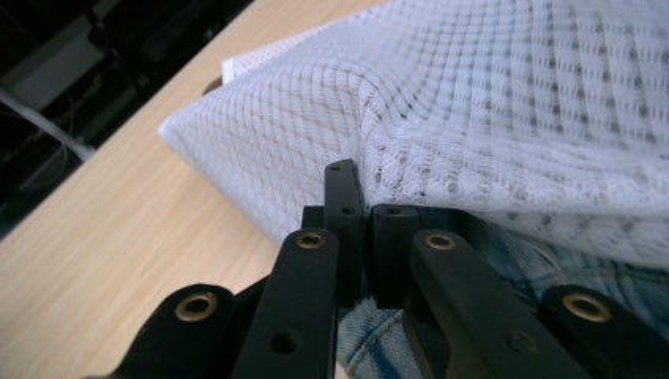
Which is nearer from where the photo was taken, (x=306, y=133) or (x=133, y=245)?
(x=306, y=133)

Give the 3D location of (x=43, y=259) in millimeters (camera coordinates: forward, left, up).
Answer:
(285, 245, -59)

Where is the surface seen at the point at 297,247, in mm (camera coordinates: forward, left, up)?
(73, 8, -12)

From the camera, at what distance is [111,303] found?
0.802 ft

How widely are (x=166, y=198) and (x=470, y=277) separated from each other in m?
0.278

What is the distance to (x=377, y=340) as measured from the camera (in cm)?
9.4

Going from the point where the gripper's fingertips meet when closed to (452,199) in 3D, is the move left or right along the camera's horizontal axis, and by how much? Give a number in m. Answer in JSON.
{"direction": "right", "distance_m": 0.023}

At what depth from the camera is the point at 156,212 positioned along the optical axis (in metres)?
0.279

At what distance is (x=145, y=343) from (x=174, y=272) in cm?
21.2

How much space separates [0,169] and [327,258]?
4.935ft

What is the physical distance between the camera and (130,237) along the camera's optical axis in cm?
27.2

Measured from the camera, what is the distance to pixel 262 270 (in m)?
0.227

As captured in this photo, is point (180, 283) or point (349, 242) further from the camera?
point (180, 283)

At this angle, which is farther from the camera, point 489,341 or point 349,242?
point 349,242

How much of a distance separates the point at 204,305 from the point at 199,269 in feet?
0.634

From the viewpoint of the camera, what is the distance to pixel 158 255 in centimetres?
25.6

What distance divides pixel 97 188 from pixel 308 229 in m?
0.318

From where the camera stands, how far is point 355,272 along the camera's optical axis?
3.28 inches

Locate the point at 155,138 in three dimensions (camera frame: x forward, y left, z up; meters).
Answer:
(0.333, 0.175, 0.050)

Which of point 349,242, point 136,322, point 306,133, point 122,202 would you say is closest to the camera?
point 349,242

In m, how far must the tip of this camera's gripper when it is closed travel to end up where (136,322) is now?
0.204

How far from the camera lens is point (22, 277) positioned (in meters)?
0.281

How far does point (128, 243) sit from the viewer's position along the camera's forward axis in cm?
26.9

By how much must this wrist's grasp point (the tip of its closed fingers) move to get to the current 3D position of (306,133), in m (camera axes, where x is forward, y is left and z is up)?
(0.030, 0.021, 0.031)

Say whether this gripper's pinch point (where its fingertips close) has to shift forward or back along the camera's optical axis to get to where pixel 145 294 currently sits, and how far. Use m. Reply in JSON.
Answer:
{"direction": "forward", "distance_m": 0.127}

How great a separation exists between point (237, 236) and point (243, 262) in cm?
2.3

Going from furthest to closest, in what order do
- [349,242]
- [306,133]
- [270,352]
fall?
[306,133] → [349,242] → [270,352]
